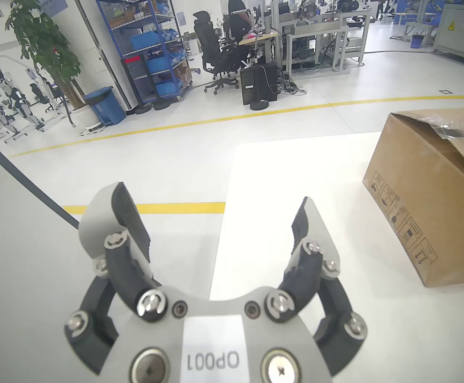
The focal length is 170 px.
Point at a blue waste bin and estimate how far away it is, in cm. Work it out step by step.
Location: (102, 100)
Opposite edges: (95, 112), (117, 101)
Apparent span = √((117 - 95)² + (112 - 101)²) = 25 px
Physical span ≈ 40.9 cm
Depth = focal length × physical span / apparent span = 170 × 40.9 / 25 = 278.1 cm
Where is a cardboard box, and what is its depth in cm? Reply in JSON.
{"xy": [403, 189], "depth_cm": 27.0}
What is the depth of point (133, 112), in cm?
318.3
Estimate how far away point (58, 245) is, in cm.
32.5
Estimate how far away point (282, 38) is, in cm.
275.9
